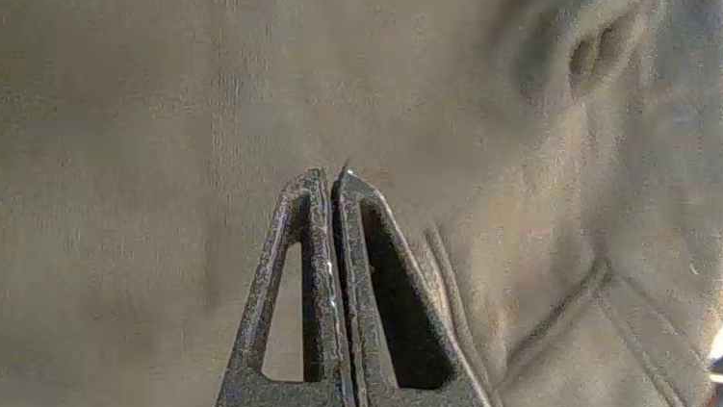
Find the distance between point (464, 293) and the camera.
241 mm
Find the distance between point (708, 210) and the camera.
338 mm
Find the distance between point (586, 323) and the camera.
287 mm
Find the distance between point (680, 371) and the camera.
323 mm
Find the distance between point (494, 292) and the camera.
253 mm
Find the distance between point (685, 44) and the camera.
337 mm
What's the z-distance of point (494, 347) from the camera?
252 mm
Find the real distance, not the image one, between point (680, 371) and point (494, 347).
126 mm
